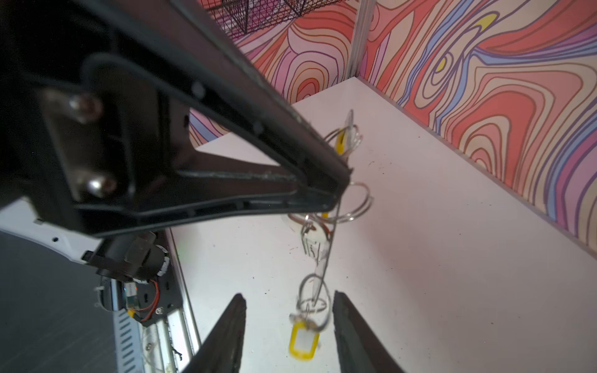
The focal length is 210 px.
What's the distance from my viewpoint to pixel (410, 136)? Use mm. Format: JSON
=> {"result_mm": 588}
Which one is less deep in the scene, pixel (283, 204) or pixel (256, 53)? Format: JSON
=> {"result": "pixel (283, 204)"}
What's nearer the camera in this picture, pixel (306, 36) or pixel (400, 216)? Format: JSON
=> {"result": "pixel (400, 216)"}
